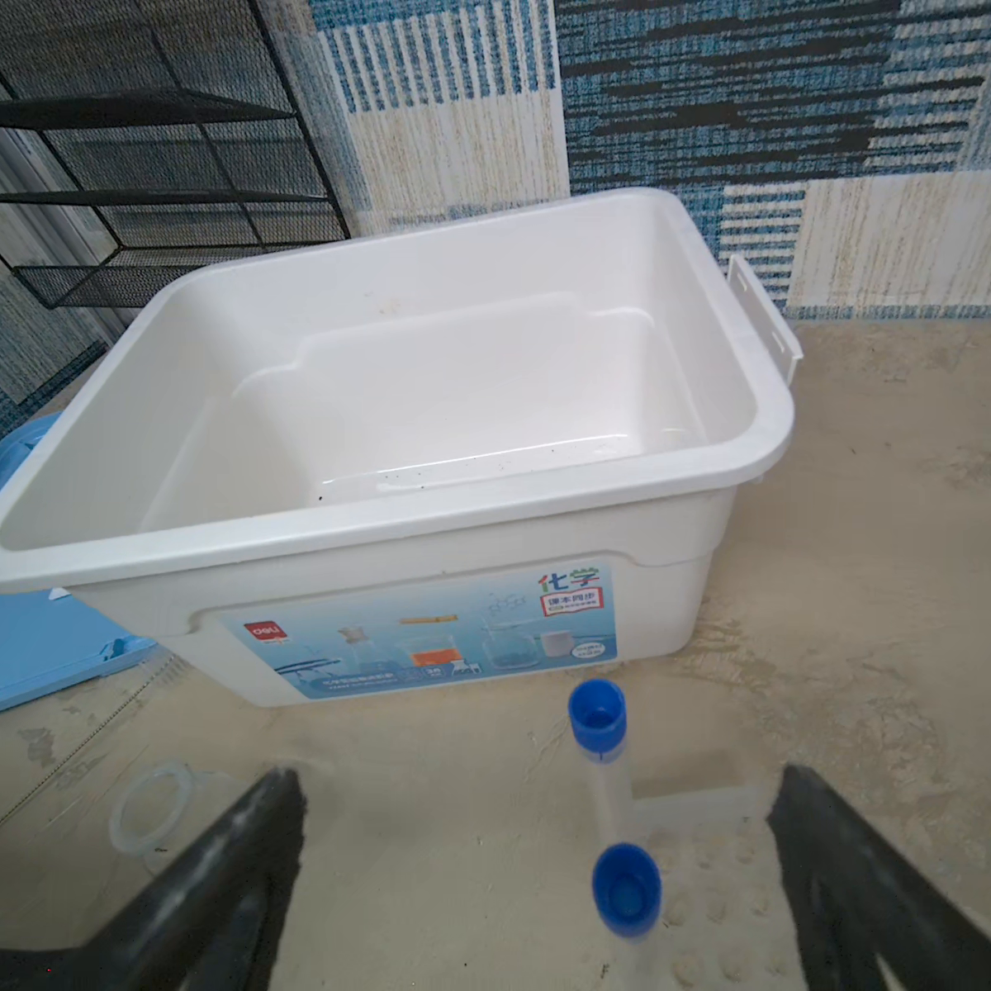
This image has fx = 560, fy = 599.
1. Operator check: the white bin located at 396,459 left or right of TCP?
Left.
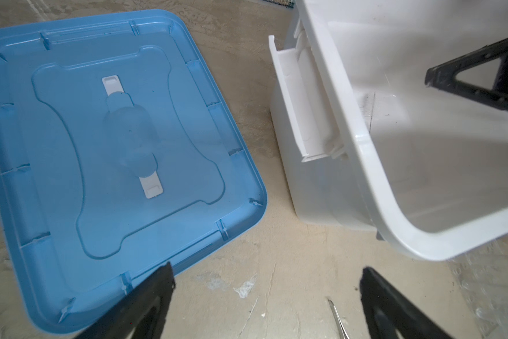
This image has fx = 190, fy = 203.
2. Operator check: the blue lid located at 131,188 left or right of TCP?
Left.
